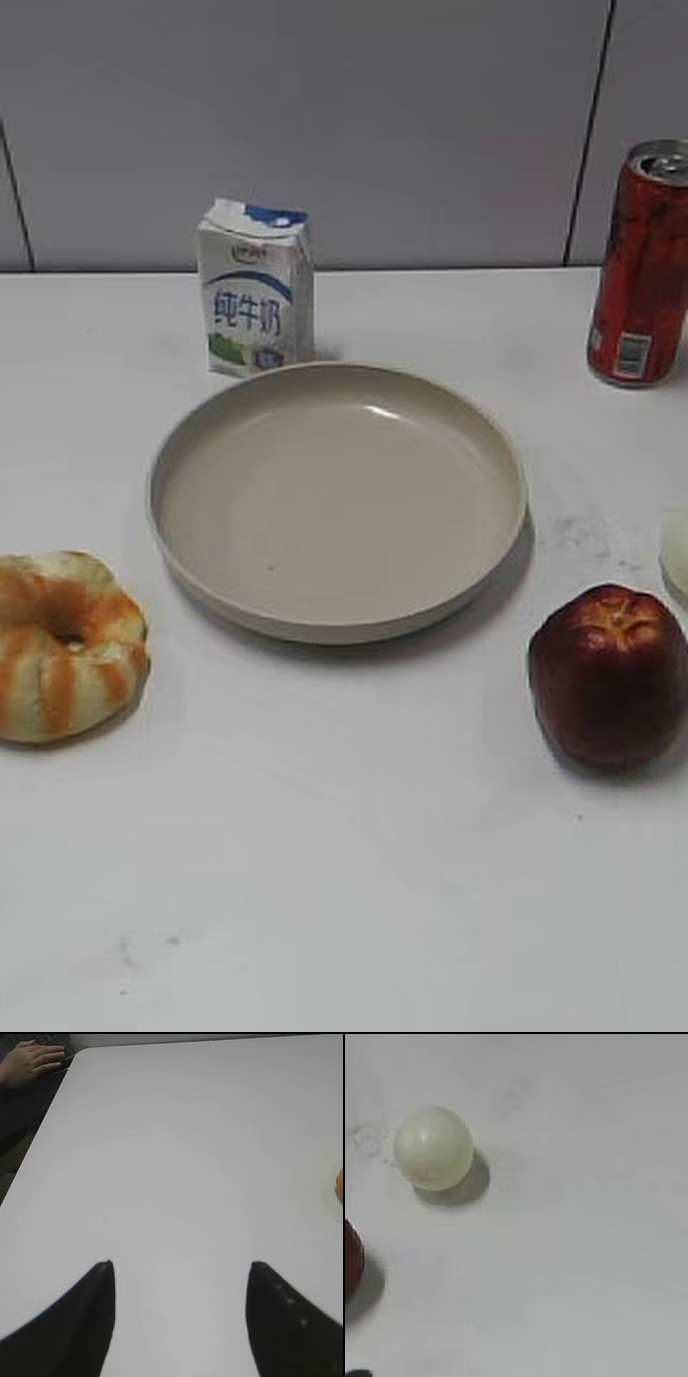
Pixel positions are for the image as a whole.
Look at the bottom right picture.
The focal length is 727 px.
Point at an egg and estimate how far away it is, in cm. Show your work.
Position in the image: (434, 1149)
Edges: (415, 1111), (453, 1187)
Size in the image = sqrt((453 - 415)^2 + (1187 - 1111)^2) = 85 px
Physical size ≈ 4.7 cm
Distance from the camera = focal length * physical size / size in the image = 727 * 4.7 / 85 = 40.2 cm
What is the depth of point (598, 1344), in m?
0.374
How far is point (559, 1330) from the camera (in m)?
0.380
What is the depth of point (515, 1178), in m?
0.449
